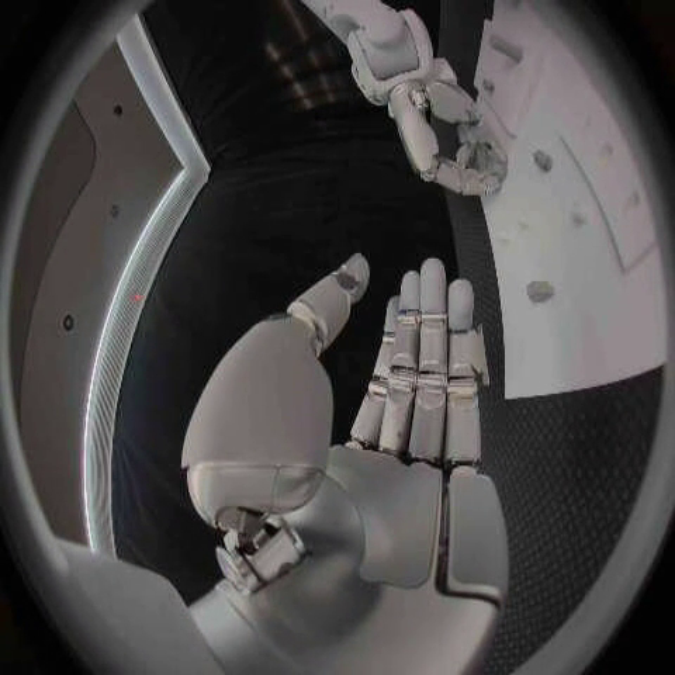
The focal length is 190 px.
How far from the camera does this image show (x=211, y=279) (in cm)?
95.0

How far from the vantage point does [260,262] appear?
91.3 cm

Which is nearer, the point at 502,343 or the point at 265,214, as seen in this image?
the point at 502,343

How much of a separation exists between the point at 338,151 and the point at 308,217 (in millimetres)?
571

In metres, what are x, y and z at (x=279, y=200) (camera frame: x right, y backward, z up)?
(-0.389, -1.048, 0.697)

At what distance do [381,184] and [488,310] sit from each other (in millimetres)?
959

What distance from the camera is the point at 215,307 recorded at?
880 mm

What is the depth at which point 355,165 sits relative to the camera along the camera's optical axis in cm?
101.6

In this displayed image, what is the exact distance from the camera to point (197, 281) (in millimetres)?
972

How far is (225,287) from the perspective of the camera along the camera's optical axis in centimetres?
90.7

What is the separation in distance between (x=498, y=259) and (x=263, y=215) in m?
1.203

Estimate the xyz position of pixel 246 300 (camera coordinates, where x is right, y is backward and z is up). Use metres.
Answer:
(-0.457, -0.855, 0.149)

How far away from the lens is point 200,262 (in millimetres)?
1025

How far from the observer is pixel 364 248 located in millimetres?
819

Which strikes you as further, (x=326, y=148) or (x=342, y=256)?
(x=326, y=148)

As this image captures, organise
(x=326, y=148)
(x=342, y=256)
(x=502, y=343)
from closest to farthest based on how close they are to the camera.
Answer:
1. (x=502, y=343)
2. (x=342, y=256)
3. (x=326, y=148)

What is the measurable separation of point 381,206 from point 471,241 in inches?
28.47

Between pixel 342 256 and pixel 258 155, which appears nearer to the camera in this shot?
pixel 342 256

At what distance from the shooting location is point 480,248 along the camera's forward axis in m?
0.250

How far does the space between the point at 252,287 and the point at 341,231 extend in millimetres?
489

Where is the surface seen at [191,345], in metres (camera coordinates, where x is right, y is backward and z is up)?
(-0.794, -0.835, -0.029)

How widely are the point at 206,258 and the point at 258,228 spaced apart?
40.4 cm

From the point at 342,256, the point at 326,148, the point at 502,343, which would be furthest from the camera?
the point at 326,148
